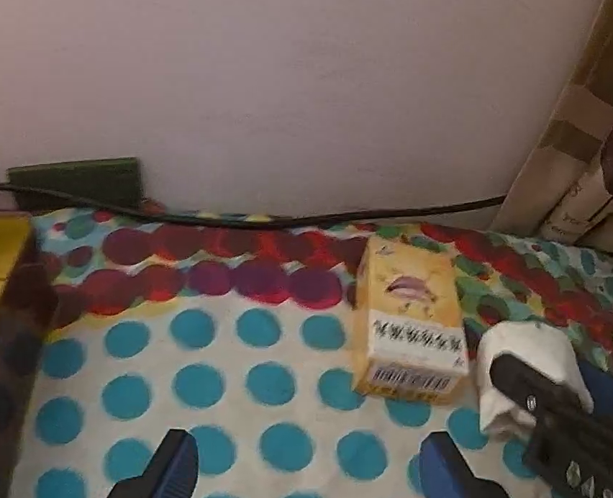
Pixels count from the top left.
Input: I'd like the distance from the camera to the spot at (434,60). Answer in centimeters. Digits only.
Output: 25.3
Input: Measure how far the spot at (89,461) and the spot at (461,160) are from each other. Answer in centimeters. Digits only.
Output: 29.3
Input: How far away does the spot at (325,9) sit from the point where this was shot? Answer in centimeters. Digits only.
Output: 22.7
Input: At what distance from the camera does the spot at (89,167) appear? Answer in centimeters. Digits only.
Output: 26.4
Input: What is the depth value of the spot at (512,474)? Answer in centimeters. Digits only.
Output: 17.9
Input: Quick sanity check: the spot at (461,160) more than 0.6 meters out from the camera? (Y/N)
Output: N
